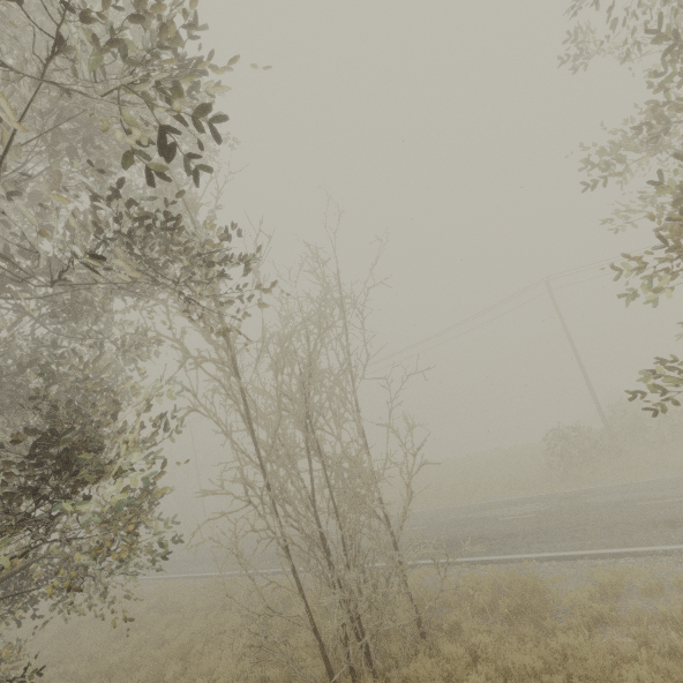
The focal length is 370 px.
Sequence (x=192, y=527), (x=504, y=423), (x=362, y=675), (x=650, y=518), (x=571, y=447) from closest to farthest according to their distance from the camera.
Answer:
(x=362, y=675) → (x=650, y=518) → (x=571, y=447) → (x=192, y=527) → (x=504, y=423)

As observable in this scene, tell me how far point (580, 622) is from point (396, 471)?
34.9 m

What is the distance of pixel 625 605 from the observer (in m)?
8.08

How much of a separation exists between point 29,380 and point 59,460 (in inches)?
53.9

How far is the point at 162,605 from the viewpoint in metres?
17.0

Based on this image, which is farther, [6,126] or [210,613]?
[210,613]

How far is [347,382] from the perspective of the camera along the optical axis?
10258 mm

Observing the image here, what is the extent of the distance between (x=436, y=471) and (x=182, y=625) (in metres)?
23.7

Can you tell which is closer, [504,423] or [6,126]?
[6,126]

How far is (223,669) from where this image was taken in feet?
31.0

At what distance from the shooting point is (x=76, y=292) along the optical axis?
7643 millimetres

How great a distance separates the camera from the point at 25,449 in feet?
27.9

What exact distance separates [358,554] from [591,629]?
5.24m

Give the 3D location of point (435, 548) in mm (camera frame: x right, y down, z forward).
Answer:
(3752, 8226, 14278)

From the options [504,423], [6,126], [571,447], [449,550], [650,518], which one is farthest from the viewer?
[504,423]

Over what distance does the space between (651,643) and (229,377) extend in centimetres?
1005

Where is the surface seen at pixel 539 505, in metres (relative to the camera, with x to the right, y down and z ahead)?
(8.69, 7.22, 15.69)

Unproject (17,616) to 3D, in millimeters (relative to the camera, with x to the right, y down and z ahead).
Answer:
(-7001, 5984, 8048)

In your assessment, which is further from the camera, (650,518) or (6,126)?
(650,518)

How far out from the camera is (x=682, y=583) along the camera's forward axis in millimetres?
8147

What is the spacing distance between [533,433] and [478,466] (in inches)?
877

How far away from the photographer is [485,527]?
14859mm
